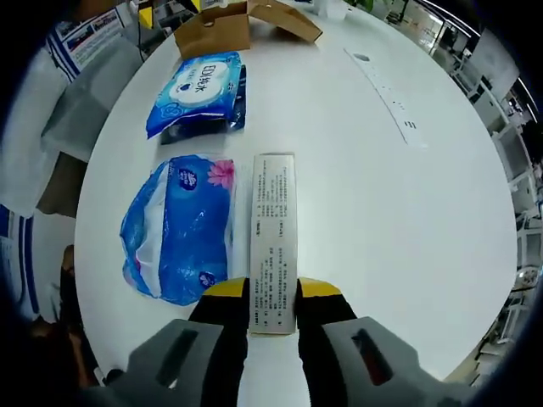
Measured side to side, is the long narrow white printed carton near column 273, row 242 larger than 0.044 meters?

Nope

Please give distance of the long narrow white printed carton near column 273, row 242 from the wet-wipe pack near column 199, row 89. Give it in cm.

roughly 19.7 centimeters

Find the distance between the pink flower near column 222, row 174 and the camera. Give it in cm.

Roughly 14.6 centimeters from the viewpoint.

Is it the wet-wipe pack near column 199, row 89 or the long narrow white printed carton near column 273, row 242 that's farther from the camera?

The wet-wipe pack is the farther one.

